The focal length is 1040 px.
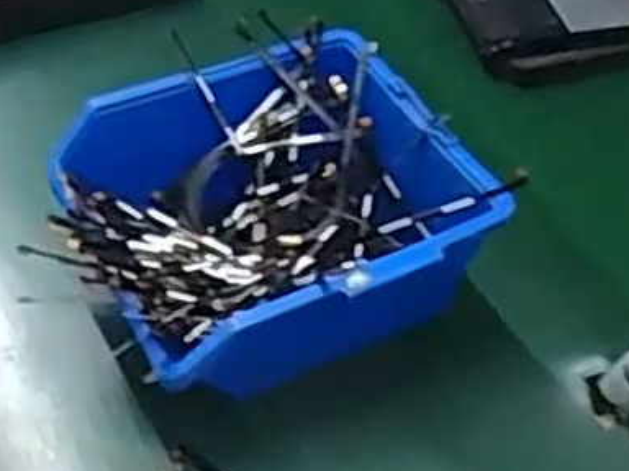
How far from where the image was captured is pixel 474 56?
49.2cm

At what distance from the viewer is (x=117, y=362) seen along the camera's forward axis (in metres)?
0.355

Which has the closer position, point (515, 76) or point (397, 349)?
point (397, 349)

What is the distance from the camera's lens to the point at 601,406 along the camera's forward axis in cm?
35.3

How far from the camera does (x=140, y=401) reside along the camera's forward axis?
34.5 cm

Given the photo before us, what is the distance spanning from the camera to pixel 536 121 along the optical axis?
0.479 metres

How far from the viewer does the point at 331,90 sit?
0.397 m

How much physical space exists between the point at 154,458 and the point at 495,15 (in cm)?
27.8

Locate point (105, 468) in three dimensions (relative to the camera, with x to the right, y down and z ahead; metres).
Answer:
(-0.066, 0.074, 0.332)

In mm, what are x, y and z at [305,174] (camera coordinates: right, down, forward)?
(-3, -24, 402)

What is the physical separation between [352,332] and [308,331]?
2.4 centimetres

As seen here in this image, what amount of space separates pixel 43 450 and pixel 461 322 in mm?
147

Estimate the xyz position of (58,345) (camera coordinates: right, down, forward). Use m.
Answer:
(-0.088, 0.038, 0.362)

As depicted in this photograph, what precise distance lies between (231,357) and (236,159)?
0.100 meters

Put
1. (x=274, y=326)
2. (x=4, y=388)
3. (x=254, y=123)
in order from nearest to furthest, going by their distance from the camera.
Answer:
(x=274, y=326)
(x=4, y=388)
(x=254, y=123)

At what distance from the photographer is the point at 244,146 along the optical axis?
1.266ft

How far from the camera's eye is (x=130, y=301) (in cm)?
32.2

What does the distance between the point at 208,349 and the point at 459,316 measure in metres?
0.105

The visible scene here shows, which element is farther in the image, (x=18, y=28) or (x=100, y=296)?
(x=18, y=28)

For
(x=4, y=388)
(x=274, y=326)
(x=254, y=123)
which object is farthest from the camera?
(x=254, y=123)

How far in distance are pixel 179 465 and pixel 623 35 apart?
0.306 meters

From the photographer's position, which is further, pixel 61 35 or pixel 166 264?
pixel 61 35

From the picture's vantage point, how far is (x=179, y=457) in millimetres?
336
